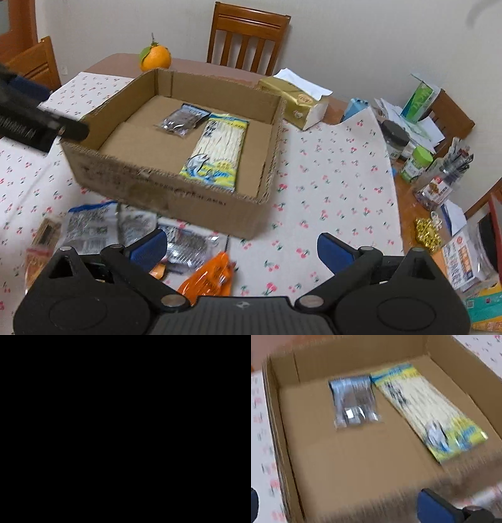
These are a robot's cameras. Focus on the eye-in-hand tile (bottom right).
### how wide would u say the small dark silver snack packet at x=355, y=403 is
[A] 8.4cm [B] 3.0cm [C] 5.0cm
C

